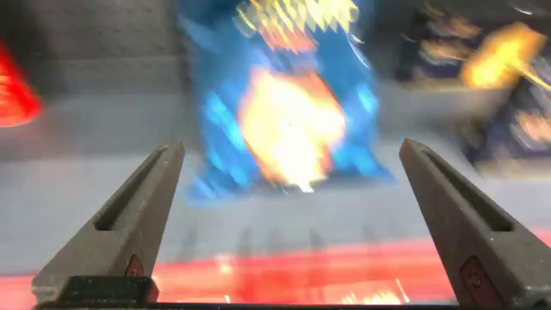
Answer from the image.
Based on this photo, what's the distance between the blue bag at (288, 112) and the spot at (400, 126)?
~7.7 inches
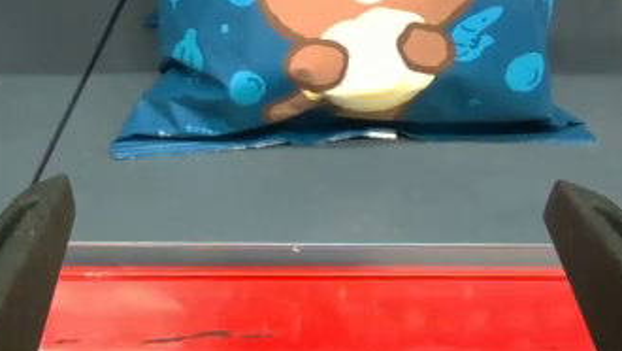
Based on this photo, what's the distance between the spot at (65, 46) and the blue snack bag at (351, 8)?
~7.5 inches
